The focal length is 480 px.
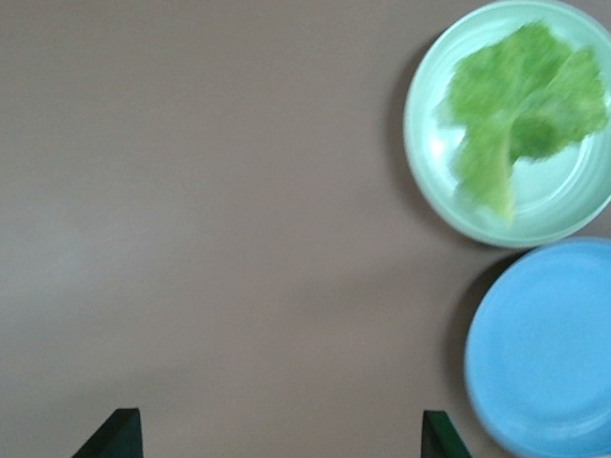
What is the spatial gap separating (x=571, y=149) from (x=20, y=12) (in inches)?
18.55

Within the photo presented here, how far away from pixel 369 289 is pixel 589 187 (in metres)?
0.210

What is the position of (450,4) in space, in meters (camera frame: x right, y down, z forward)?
(0.123, -0.190, 0.411)

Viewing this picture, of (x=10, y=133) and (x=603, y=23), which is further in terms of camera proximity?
(x=603, y=23)

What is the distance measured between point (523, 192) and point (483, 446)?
0.233 meters

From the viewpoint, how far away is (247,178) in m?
0.404

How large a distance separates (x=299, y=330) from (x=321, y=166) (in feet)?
0.468

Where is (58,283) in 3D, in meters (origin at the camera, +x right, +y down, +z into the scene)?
(-0.206, 0.045, 0.395)

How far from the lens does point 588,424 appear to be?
1.362 ft

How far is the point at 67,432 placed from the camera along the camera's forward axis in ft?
1.308

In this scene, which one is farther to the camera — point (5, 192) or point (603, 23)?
point (603, 23)

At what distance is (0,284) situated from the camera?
392 mm

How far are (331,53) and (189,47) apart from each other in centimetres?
11.6

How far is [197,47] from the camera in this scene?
39.9 centimetres

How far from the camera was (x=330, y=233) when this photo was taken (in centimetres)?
41.0

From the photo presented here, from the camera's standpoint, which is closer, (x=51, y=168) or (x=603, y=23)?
(x=51, y=168)

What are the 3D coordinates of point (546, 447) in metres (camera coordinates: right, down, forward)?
(0.215, 0.195, 0.409)

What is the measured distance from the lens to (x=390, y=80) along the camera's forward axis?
1.345ft

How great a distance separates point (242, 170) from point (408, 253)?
0.523 ft

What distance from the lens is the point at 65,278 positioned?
395mm

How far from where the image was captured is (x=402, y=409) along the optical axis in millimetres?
417
